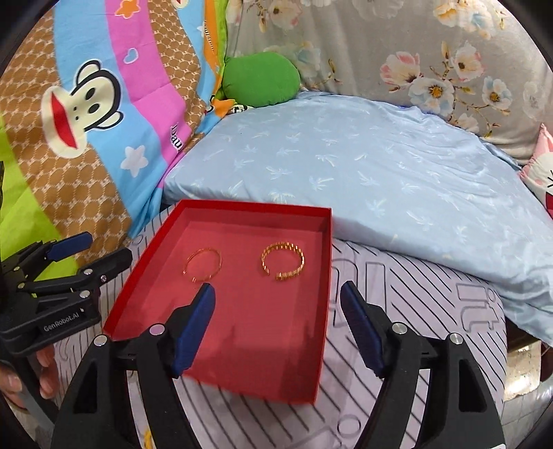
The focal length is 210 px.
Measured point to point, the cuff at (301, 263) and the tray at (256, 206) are 4 inches apart.
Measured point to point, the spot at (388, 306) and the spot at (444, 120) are 38 inches apart.
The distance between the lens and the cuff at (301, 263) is 11 inches.
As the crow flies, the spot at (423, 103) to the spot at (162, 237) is 42 inches.
